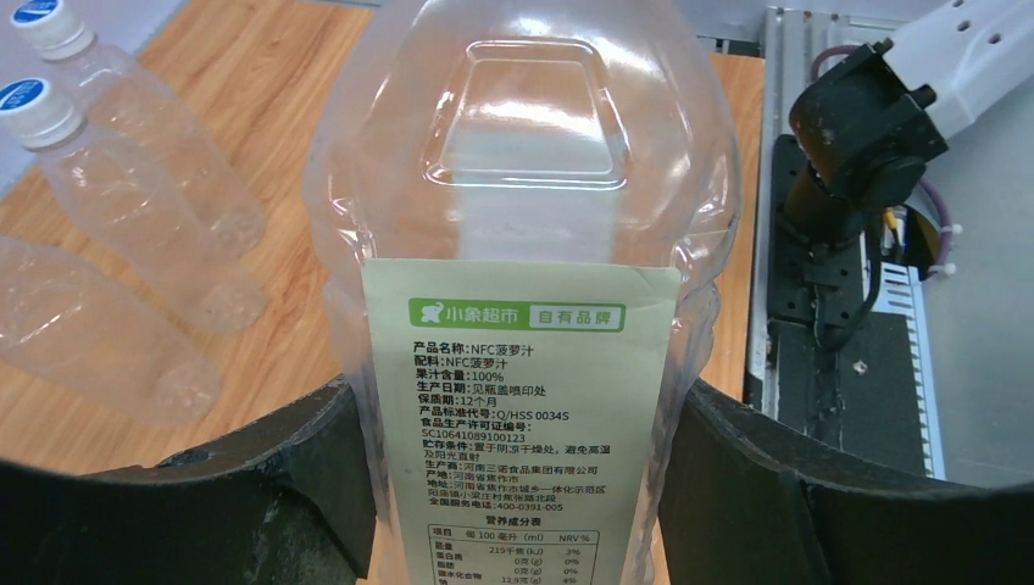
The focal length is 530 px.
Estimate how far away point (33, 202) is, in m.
0.51
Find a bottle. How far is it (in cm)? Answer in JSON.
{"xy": [120, 198], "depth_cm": 29.6}
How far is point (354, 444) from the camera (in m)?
0.11
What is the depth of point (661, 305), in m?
0.08
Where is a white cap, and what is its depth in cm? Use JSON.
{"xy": [51, 27], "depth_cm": 29.3}
